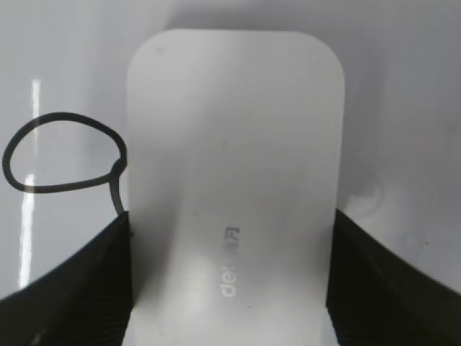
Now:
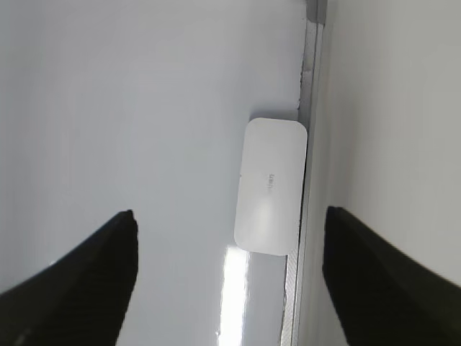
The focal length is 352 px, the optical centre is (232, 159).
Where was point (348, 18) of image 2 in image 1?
out of view
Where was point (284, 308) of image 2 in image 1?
out of view
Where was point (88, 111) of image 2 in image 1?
out of view
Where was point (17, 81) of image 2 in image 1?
out of view
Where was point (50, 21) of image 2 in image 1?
out of view
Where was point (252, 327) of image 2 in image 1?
out of view
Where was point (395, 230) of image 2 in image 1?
out of view
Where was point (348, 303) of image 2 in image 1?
on the gripper
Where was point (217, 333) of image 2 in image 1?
out of view
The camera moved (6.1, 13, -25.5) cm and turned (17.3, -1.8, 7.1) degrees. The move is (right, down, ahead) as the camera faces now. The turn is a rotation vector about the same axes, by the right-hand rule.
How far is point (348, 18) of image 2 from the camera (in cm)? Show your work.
Match in image 1: out of view, so can't triangulate
Estimated depth ≈ 36.9 cm
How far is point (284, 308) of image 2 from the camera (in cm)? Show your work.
Match in image 1: out of view, so can't triangulate
Estimated depth ≈ 36.6 cm
